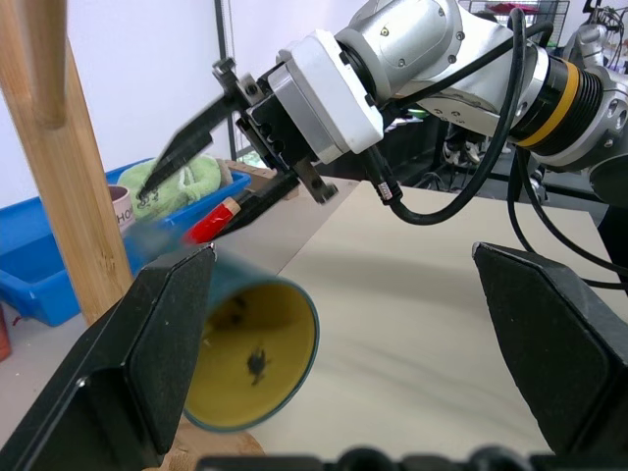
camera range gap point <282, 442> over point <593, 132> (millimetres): 42
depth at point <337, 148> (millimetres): 186
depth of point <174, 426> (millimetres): 74
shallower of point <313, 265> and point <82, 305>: point <82, 305>
